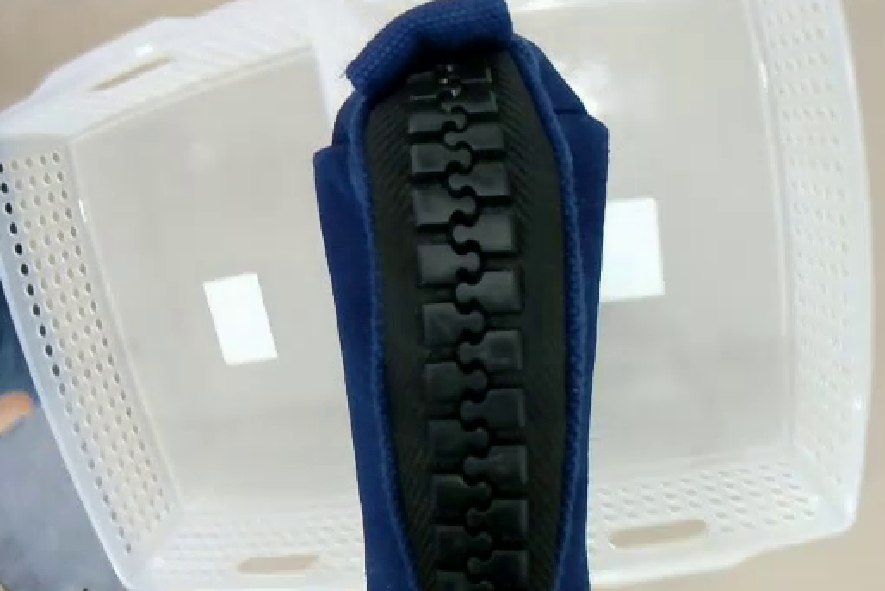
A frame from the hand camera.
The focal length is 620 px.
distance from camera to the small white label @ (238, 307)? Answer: 34.2 centimetres
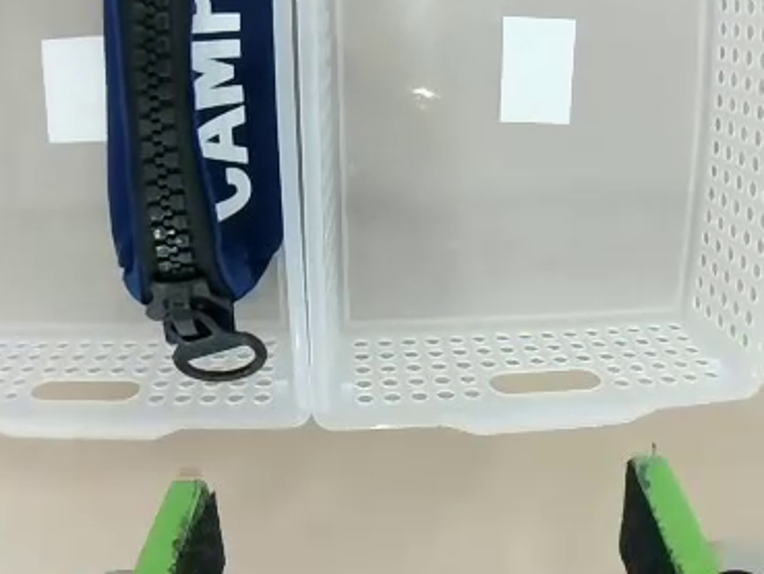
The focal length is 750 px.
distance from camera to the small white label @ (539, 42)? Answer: 33.8 centimetres
